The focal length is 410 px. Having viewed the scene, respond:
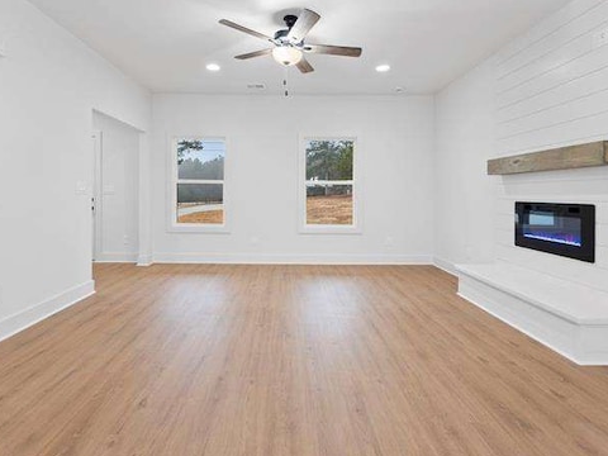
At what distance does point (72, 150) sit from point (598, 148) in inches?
184

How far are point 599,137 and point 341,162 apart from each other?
4.24 meters

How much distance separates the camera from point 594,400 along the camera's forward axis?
2.30 meters

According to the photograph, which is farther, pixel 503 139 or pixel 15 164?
pixel 503 139

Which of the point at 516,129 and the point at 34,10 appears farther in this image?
the point at 516,129

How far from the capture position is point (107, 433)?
72.7 inches

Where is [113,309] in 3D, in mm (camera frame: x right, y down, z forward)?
(-1884, 805, 3981)

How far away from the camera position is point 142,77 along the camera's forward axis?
5782mm

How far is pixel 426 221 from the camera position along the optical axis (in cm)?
708

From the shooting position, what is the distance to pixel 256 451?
5.77 feet

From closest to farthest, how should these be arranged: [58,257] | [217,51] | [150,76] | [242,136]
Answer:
[58,257], [217,51], [150,76], [242,136]

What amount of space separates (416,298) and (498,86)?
8.56 ft

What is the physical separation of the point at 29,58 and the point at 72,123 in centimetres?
81

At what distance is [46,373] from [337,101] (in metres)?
5.79

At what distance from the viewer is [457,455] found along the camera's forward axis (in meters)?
1.77

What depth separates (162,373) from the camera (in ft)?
8.30

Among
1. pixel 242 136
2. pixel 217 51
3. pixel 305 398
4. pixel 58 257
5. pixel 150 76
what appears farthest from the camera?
pixel 242 136

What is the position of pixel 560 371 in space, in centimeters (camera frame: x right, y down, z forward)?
(162, 91, 268)

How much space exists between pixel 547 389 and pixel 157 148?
6259 mm

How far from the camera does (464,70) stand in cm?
561

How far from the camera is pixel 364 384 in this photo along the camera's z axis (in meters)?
2.43

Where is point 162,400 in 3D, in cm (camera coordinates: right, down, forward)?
(-76, 92, 217)

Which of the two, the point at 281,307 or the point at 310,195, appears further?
the point at 310,195
